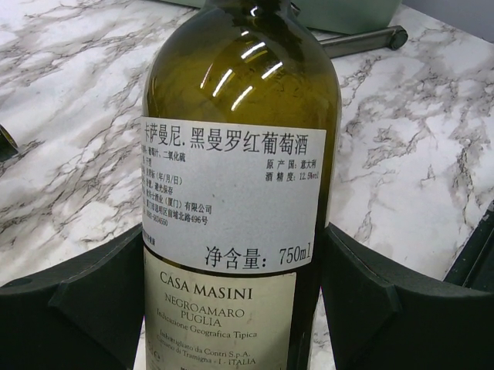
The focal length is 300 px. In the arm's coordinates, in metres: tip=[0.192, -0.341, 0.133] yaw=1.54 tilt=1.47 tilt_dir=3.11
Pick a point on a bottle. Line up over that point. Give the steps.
Bottle: at (241, 117)
Where the gripper would land: (235, 226)
Offset right in the picture ≈ 0.001 m
Offset up in the picture ≈ -0.002 m
Picture right, in the arm's axes = (cos(yaw), sin(yaw)) = (cos(1.54), sin(1.54)) = (0.031, 1.000)
Picture up, in the arm's axes = (-sin(yaw), cos(yaw)) = (-1.000, 0.031)
Move = offset right × picture right + offset up × picture up = 0.001 × (0.031, 1.000) + (-0.002) × (-1.000, 0.031) = (0.002, 0.001) m
Target = tip + move = (0.192, -0.341) + (0.002, 0.001) = (0.194, -0.340) m
Distance to move = √(0.002² + 0.001²) = 0.002 m
Lined up before the move (within 0.02 m)? 0.002 < 0.02, so yes
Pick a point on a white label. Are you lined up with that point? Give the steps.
White label: at (230, 190)
Where the gripper would land: (235, 226)
Offset right in the picture ≈ -0.001 m
Offset up in the picture ≈ -0.019 m (as if seen from straight overhead; perspective puts the point's pixel above the landing spot)
Picture right, in the arm's axes = (cos(yaw), sin(yaw)) = (cos(1.54), sin(1.54)) = (0.031, 1.000)
Picture up, in the arm's axes = (-sin(yaw), cos(yaw)) = (-1.000, 0.031)
Move = offset right × picture right + offset up × picture up = -0.001 × (0.031, 1.000) + (-0.019) × (-1.000, 0.031) = (0.019, -0.002) m
Target = tip + move = (0.192, -0.341) + (0.019, -0.002) = (0.211, -0.343) m
Distance to move = √(0.019² + (-0.002)²) = 0.019 m
Lined up (within 0.02 m)? 0.019 < 0.02, so yes
